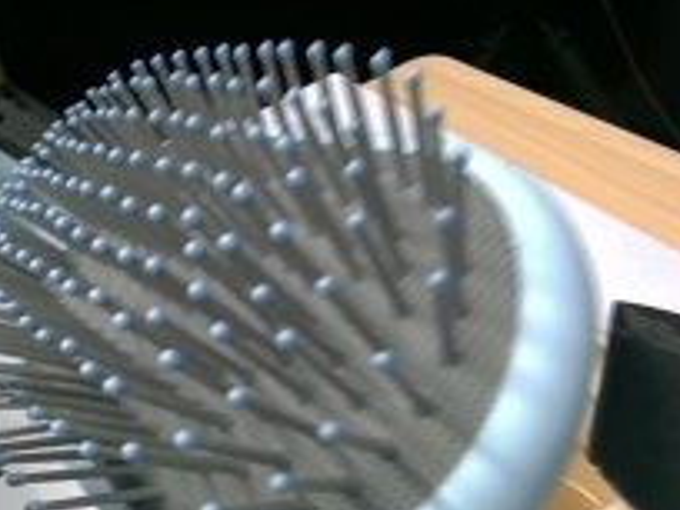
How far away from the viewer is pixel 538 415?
0.249 ft

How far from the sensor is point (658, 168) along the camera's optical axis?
1.676ft

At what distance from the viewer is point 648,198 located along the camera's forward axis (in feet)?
1.607

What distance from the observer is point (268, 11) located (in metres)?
1.136

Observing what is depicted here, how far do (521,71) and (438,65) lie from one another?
0.927m

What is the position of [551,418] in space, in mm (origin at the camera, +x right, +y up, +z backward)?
(21, -16, -76)

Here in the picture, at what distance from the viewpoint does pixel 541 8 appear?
4.806ft

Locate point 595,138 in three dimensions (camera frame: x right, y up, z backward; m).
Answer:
(0.175, 0.082, -0.548)

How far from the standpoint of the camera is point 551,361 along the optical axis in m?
0.077

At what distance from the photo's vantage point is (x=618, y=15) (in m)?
1.438

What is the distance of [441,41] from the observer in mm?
1442

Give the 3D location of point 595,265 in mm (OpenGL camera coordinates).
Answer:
(136, -6, -424)

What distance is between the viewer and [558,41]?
4.839ft

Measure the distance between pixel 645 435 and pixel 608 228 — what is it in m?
0.374
